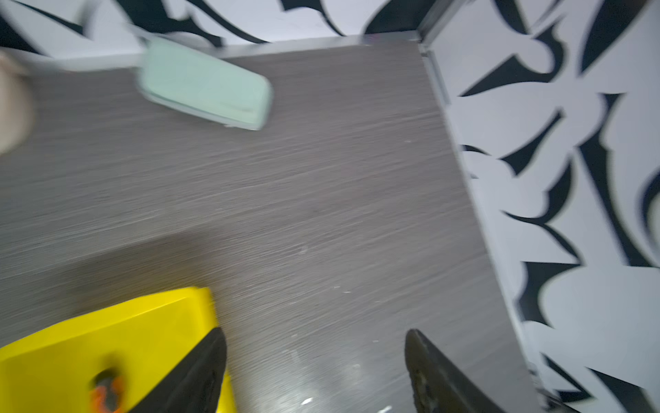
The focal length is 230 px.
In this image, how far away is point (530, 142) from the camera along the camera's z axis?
38.6cm

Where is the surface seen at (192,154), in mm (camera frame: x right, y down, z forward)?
(-191, -71, 337)

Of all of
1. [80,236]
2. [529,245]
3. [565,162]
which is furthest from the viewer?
[529,245]

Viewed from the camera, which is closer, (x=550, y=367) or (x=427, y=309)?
(x=427, y=309)

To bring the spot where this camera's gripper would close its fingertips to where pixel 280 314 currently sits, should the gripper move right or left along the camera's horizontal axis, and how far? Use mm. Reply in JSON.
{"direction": "left", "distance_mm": 61}

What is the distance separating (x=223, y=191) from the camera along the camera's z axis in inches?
13.24

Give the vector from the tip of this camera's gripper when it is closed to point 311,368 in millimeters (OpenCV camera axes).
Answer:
(-18, 158, 226)

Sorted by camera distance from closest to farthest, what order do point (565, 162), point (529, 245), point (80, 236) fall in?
point (80, 236) → point (565, 162) → point (529, 245)

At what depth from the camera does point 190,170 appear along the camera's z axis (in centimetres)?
33.3

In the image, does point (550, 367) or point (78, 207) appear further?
point (550, 367)

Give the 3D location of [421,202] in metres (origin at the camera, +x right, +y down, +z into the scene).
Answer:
(0.172, -0.006, 0.406)

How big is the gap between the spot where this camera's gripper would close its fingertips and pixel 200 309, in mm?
202

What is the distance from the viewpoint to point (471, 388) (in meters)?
0.065

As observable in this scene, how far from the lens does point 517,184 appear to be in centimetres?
41.6

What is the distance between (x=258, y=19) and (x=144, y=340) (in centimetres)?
44.9

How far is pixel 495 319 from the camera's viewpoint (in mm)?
396

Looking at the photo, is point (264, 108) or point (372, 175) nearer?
point (264, 108)

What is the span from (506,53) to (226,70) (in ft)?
1.505

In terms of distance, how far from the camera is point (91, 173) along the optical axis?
30.7 centimetres

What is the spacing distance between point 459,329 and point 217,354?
1.361ft

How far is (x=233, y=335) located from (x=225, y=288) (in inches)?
2.29

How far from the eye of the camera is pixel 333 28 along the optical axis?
16.31 inches

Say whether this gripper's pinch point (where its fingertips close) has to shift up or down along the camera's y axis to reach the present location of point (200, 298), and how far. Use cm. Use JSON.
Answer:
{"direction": "down", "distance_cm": 3.9}

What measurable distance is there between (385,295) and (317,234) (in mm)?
138

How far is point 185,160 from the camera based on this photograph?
1.093 ft

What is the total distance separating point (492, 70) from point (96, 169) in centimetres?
64.9

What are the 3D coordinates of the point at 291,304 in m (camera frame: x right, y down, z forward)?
(-0.046, 0.129, 0.329)
